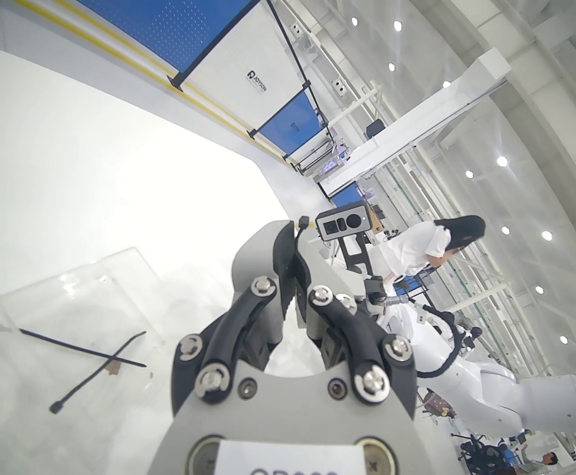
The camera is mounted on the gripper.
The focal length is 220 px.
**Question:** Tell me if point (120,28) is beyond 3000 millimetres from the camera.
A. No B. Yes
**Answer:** A.

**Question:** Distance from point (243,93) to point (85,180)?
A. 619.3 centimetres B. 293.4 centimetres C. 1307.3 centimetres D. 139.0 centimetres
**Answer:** B.

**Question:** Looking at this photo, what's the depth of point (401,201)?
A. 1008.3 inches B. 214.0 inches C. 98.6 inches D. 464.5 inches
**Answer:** B.

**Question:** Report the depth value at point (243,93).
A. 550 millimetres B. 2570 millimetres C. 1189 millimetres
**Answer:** B.

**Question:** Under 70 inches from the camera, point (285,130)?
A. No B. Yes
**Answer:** A.

